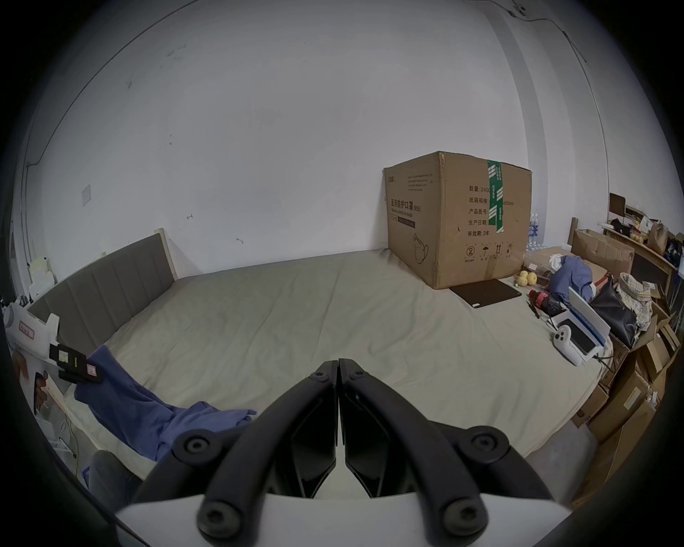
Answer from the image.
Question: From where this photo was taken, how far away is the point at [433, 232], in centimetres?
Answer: About 68.2 centimetres.

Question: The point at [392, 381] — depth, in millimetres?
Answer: That's 378 millimetres.

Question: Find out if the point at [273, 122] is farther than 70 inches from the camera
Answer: No

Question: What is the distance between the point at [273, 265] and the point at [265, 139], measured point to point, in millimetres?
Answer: The distance is about 752 millimetres.

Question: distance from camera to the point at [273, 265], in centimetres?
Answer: It's 115.2 centimetres away.

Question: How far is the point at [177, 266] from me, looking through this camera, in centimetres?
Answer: 114.4 centimetres.

